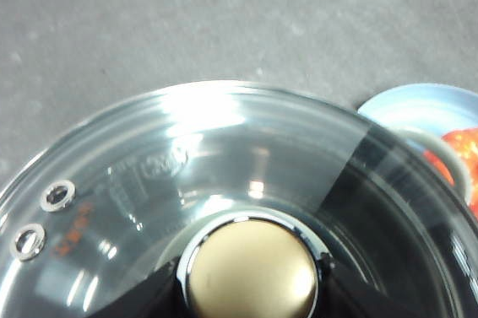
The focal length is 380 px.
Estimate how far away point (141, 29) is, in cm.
41.9
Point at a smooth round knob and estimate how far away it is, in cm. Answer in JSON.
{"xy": [253, 279], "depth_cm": 11.5}
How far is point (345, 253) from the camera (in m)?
0.223
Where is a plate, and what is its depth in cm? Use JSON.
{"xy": [435, 108], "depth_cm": 39.2}
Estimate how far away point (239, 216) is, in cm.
12.5
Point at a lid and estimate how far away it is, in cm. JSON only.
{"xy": [122, 193], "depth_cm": 21.8}
